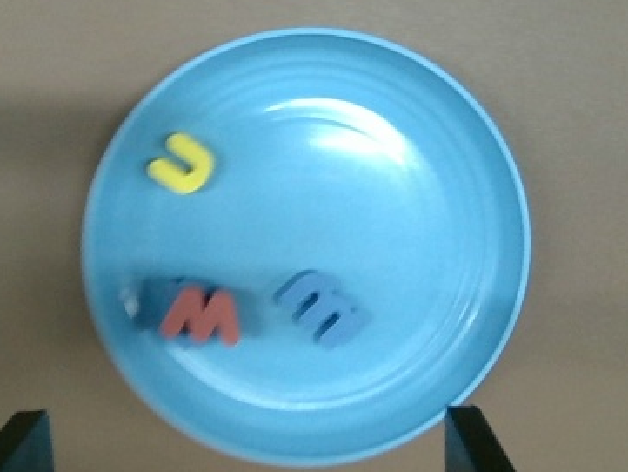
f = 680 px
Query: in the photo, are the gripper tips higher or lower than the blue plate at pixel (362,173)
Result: The gripper tips are lower in the photo.
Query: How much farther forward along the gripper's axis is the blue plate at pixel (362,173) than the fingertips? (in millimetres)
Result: Estimated 150 mm.
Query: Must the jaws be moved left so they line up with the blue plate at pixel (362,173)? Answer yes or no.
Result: no
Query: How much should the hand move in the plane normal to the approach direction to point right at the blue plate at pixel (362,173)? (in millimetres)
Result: It's 43 mm to the right and 42 mm up.
